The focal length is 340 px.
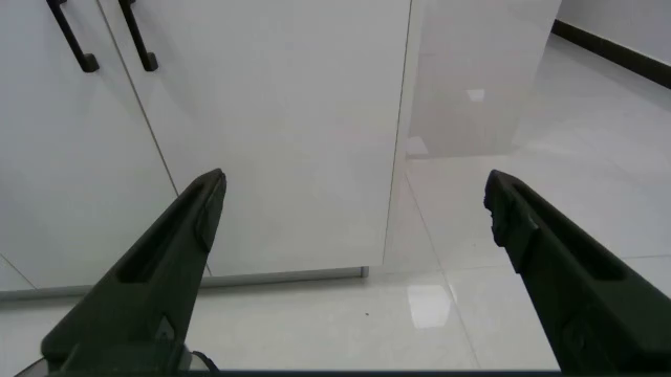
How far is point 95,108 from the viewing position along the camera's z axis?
1.658 ft

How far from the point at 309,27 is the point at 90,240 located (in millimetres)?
606

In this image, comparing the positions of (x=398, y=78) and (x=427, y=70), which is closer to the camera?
(x=398, y=78)

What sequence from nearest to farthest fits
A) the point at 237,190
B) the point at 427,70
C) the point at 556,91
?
the point at 237,190 < the point at 427,70 < the point at 556,91

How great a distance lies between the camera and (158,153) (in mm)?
561

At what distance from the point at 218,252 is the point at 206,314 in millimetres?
192

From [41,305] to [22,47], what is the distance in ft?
2.225

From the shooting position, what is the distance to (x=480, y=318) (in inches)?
30.93

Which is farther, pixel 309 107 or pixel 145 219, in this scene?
pixel 145 219

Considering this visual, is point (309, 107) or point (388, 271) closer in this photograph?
point (309, 107)

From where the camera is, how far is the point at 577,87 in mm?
1662

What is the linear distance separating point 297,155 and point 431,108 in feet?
2.484

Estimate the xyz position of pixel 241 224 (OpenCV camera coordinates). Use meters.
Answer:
(-0.177, 0.069, 0.674)

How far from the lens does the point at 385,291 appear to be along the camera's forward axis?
833 mm

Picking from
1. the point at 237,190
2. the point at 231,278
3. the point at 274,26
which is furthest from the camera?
the point at 231,278

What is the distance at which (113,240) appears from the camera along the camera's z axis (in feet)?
2.267

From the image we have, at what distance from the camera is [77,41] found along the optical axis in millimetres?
429

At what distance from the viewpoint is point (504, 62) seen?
109.7 centimetres

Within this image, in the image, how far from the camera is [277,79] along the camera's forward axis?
0.486 m

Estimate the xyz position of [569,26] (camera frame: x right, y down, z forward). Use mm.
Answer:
(1445, -992, 2062)

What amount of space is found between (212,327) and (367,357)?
0.356 metres

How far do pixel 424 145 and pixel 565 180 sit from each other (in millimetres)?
487

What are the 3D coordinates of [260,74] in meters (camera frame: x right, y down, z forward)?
(-0.101, -0.161, 0.482)
